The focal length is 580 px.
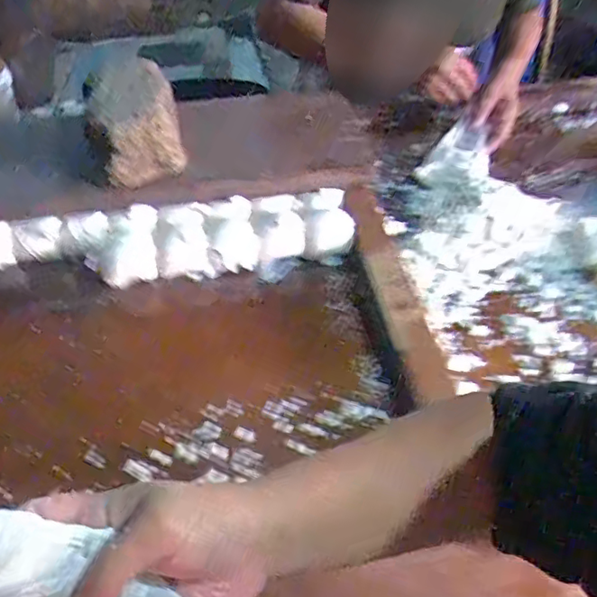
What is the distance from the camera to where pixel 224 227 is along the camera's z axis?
66.1 cm

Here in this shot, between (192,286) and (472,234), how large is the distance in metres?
0.33

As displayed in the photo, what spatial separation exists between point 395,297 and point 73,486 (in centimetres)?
35.0

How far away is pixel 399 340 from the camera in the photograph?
57.1 cm

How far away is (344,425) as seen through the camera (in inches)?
20.29

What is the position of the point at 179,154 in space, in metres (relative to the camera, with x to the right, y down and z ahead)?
(-0.140, -0.169, 0.682)

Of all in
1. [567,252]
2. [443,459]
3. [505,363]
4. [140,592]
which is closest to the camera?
[140,592]

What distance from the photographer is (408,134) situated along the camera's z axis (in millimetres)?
835

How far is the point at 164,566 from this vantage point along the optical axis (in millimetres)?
250

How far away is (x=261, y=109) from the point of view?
0.83m

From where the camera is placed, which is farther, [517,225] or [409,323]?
[517,225]

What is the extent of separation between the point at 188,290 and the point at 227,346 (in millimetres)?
90

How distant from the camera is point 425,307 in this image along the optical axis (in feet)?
1.98

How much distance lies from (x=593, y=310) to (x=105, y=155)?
0.56m

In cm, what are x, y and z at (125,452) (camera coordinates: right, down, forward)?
(-14.8, 13.2, 49.8)

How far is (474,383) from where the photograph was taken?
1.778ft

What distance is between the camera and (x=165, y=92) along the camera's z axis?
722mm

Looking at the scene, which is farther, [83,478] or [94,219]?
[94,219]

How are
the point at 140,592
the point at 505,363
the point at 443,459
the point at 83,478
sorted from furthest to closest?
1. the point at 505,363
2. the point at 83,478
3. the point at 443,459
4. the point at 140,592

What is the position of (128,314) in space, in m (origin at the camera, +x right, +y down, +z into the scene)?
(-0.184, 0.017, 0.629)

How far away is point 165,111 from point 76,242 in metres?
0.19

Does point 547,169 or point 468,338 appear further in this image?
point 547,169

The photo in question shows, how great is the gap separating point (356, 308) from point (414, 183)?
0.27 meters
